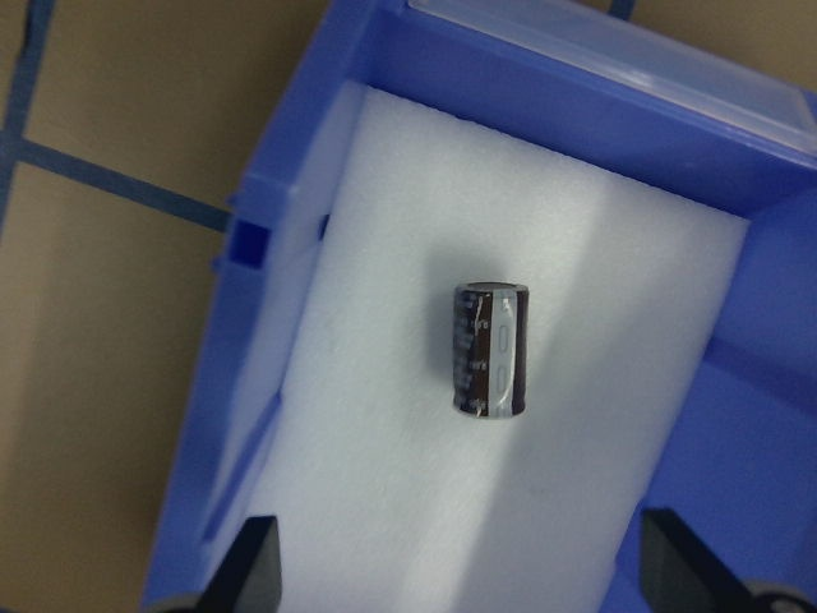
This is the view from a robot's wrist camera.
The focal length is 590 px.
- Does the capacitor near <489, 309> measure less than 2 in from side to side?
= Yes.
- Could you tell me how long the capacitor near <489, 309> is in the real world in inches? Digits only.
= 2.3
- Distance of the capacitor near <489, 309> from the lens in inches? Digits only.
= 9.8
